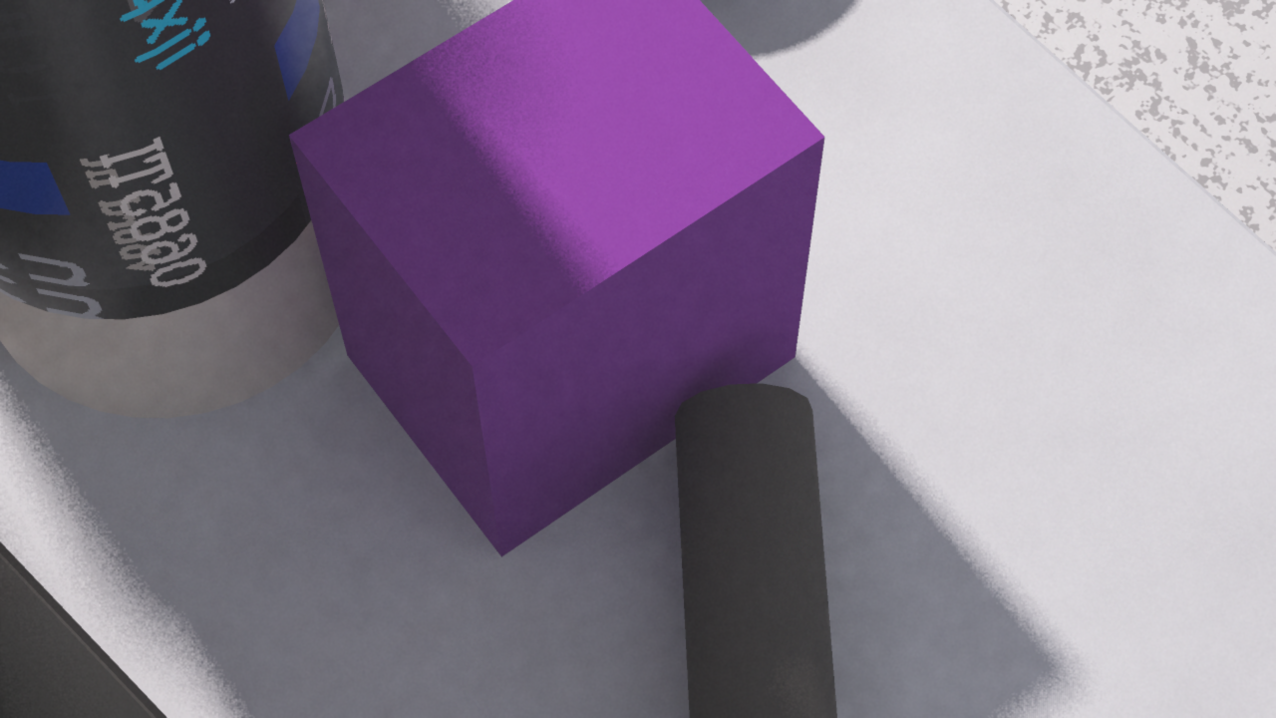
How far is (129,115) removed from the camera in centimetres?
33.1

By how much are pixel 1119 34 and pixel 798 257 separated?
972 millimetres

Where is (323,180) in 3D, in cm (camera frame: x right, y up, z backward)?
(-4.9, 2.8, -35.1)

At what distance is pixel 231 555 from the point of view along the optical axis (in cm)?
40.6

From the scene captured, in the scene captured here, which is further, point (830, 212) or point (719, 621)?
point (830, 212)

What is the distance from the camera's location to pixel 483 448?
363 millimetres

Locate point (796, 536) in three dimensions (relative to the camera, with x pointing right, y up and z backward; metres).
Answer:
(0.027, -0.030, -0.382)

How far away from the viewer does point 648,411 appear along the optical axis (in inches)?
15.60

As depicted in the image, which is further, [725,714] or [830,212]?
[830,212]

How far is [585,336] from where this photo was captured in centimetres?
35.4

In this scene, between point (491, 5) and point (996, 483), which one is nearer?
point (996, 483)

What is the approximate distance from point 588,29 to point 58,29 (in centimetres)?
9.1

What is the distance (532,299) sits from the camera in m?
0.341

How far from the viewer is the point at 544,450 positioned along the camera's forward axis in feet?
1.245

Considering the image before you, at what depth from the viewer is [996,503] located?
410 mm

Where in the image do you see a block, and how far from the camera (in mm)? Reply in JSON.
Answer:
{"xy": [562, 241], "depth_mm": 345}

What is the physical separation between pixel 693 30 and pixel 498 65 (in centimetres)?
3.2

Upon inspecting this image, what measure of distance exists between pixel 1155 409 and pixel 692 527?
95 millimetres
